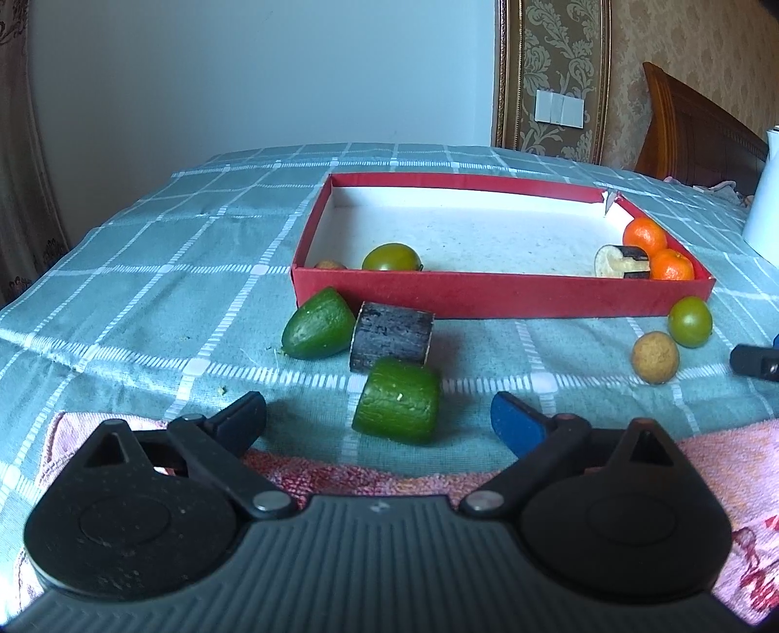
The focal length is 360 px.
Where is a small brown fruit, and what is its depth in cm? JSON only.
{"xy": [656, 352], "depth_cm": 15.1}
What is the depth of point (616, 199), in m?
0.33
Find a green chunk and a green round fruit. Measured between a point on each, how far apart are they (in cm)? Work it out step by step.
Green chunk: at (320, 328), depth ≈ 17.2 cm
Green round fruit: at (393, 255), depth ≈ 20.4 cm
Difference in the image plane ≈ 5.3 cm
Depth difference = 20.4 − 17.2 = 3.2 cm
Straight-line distance = √(difference in the image plane² + depth difference²) = √(5.3² + 3.2²) = 6.2 cm
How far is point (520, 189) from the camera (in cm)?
34.2
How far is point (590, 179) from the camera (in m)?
0.50
